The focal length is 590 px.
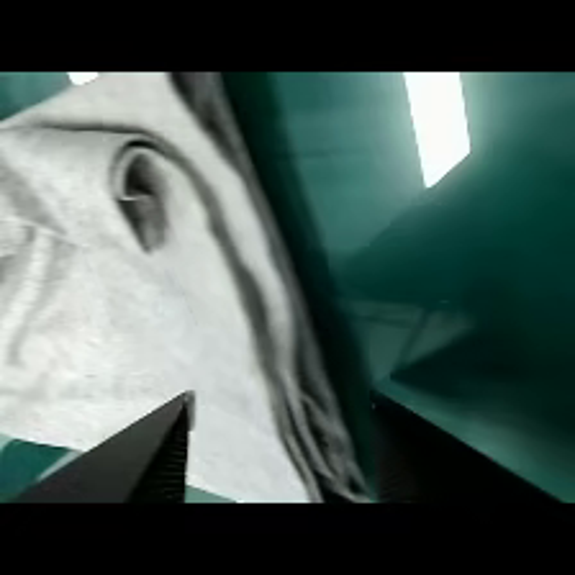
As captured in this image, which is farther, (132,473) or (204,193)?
(204,193)

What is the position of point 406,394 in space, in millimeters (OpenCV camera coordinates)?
(45, 21, 168)

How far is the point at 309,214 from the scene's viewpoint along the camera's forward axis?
0.159 m

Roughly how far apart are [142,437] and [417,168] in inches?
3.45

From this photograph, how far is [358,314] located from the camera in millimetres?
165

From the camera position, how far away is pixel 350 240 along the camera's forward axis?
15.5cm

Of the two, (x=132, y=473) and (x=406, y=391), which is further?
(x=406, y=391)

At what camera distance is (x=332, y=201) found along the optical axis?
15.3 centimetres

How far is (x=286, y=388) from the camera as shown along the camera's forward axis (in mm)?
190

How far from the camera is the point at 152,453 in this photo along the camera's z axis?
128 mm

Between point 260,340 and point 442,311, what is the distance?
5.9 centimetres

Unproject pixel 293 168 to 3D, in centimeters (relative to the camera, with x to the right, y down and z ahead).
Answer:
(1.2, -4.0, 15.5)

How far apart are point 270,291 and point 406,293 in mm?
42

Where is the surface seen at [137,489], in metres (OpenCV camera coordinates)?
(-0.023, 0.034, 0.119)

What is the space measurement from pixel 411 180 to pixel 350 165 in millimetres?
16

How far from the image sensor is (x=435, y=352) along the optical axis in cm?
15.5

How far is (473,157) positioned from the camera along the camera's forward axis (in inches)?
4.97

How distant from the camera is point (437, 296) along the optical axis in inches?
5.78

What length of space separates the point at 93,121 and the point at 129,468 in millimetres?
115

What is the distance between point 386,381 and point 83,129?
12.3 cm
